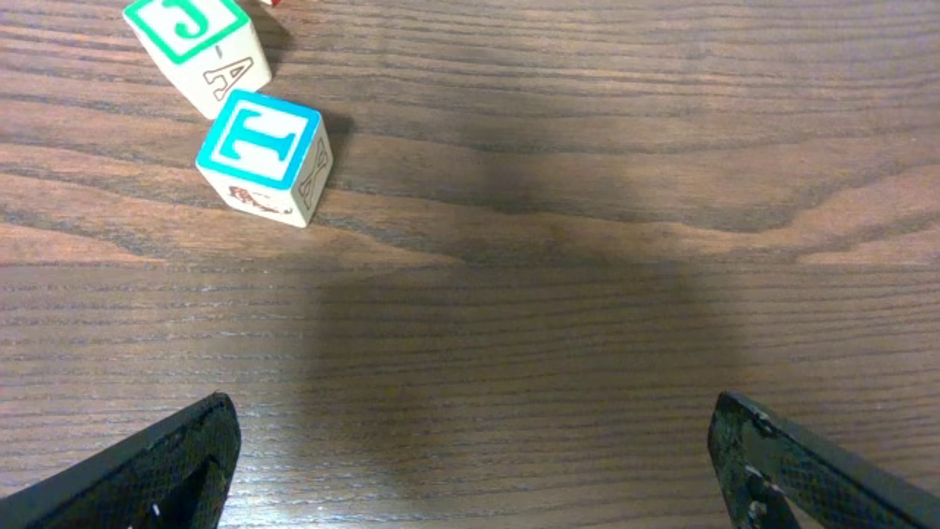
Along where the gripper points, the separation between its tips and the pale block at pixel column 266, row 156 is 3.0 inches.
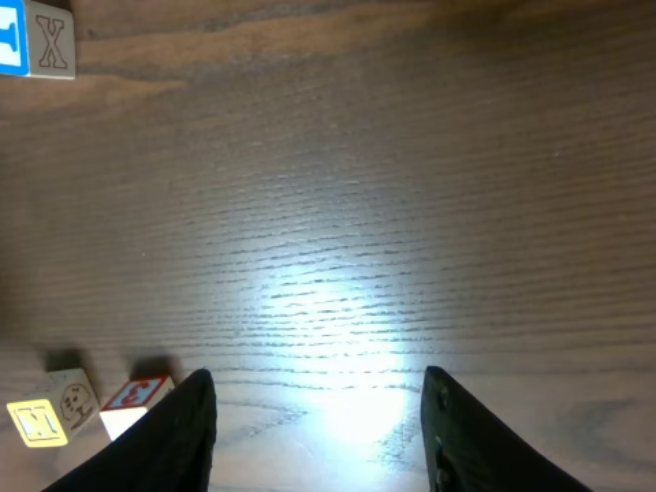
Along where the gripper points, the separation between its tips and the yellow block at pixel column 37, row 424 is 4.3 inches.
